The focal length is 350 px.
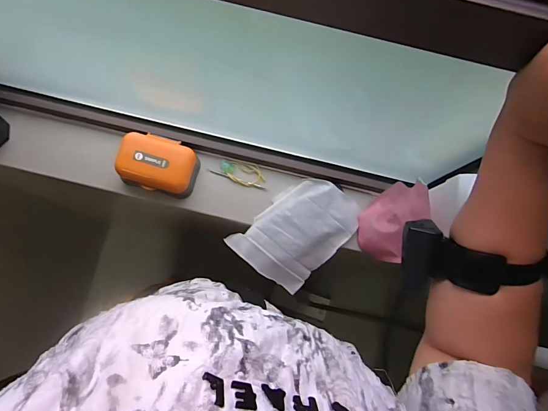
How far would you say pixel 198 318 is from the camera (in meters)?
0.270

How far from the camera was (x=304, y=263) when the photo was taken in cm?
58.9

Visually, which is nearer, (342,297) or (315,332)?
(315,332)

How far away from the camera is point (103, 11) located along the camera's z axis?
54.3cm

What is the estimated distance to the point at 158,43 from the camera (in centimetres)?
58.1

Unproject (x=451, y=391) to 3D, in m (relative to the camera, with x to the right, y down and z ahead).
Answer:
(0.159, 0.168, 0.308)

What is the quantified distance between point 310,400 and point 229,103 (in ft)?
1.664

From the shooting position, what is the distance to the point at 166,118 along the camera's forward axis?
62.3 cm

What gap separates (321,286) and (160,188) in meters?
1.102

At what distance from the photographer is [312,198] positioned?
0.586 meters

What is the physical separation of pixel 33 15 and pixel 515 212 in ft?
2.103

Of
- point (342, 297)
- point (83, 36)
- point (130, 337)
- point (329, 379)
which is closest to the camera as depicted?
point (130, 337)

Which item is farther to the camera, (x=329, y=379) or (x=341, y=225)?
(x=341, y=225)

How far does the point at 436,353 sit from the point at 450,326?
33 millimetres

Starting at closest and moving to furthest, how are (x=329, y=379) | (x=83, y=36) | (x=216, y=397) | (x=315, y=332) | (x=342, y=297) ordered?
1. (x=216, y=397)
2. (x=329, y=379)
3. (x=315, y=332)
4. (x=83, y=36)
5. (x=342, y=297)

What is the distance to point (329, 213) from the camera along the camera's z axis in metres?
0.589

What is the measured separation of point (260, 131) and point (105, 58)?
0.278m

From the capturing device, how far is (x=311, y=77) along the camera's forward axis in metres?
0.599

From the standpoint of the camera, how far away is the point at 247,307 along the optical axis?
13.31 inches

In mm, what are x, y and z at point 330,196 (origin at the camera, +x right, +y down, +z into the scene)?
(93, -13, 591)

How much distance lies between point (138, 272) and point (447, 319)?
1.387 meters

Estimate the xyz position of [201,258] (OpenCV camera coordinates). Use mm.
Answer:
(-315, 231, 1465)

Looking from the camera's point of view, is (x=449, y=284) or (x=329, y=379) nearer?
(x=329, y=379)
